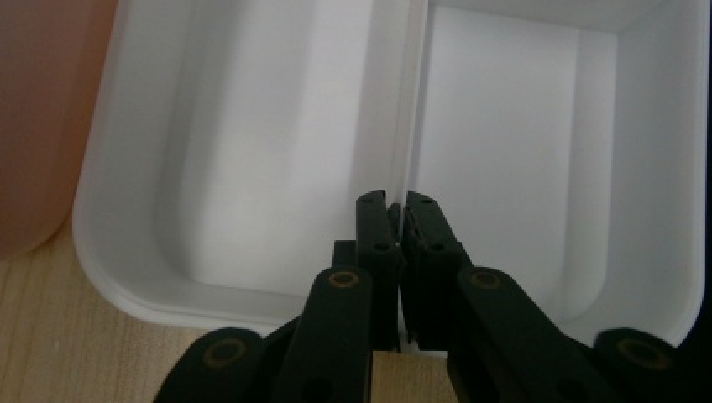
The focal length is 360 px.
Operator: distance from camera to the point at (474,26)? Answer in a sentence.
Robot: It's 5.0in away.
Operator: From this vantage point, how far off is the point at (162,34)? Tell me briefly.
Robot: 4.2in.
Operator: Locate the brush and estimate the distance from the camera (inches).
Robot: This photo doesn't show any brush.
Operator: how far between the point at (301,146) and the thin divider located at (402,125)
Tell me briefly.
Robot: Around 1.3in.
